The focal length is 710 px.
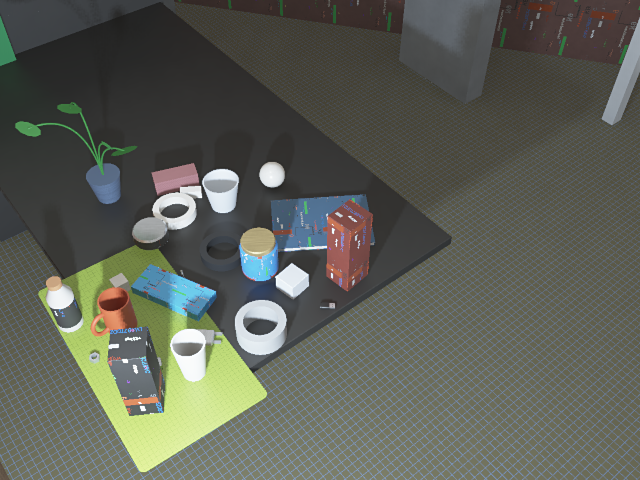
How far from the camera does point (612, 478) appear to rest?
206.2cm

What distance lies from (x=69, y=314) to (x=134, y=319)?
0.135 metres

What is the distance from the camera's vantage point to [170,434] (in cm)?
138.7

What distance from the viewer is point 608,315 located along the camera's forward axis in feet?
8.054

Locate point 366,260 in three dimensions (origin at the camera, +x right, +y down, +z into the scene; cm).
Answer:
(10.6, 4.7, 161.3)

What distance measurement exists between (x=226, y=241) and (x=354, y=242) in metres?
0.368

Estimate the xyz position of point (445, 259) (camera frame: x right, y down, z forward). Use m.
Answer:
(0.466, 0.072, 2.624)

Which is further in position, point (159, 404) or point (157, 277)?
point (157, 277)

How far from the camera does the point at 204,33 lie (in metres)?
3.647

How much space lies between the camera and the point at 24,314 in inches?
96.39

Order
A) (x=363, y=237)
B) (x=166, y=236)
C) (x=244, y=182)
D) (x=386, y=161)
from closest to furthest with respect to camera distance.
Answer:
1. (x=363, y=237)
2. (x=166, y=236)
3. (x=244, y=182)
4. (x=386, y=161)

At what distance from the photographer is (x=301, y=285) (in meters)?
1.606

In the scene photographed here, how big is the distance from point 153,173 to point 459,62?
70.85 inches

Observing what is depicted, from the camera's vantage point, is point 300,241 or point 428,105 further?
point 428,105

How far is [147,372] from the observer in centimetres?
130.3

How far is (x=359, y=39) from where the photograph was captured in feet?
11.860

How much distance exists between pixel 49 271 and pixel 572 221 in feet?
6.532

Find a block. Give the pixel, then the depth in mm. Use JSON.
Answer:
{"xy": [292, 281], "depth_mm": 1591}
